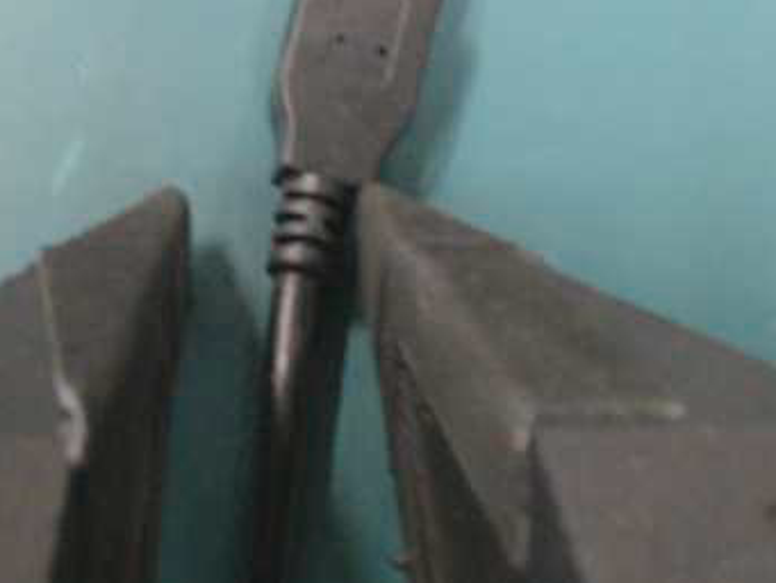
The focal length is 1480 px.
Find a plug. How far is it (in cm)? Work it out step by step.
Position in the image: (360, 53)
Opposite edges: (293, 17), (426, 48)
Apparent size = sqrt((426 - 293)^2 + (48 - 17)^2) = 137 px
Physical size: about 1.2 cm
Depth = focal length * physical size / apparent size = 1480 * 1.2 / 137 = 13.0 cm
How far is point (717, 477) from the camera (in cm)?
6.7
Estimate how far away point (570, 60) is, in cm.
14.4
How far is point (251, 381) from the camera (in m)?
0.137
